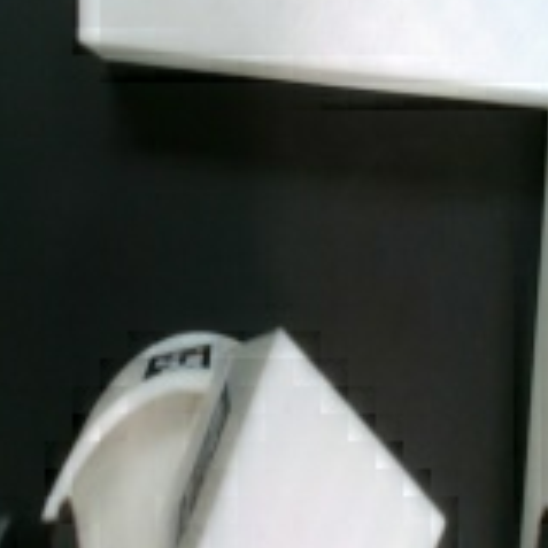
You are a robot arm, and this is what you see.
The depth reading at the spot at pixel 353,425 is 3.6 inches.
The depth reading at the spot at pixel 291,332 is 7.5 inches.
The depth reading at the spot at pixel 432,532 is 3.7 inches.
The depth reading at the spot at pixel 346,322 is 7.5 inches.
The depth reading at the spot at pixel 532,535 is 7.6 inches.
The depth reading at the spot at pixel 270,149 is 7.3 inches.
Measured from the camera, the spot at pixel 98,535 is 7.0 inches away.
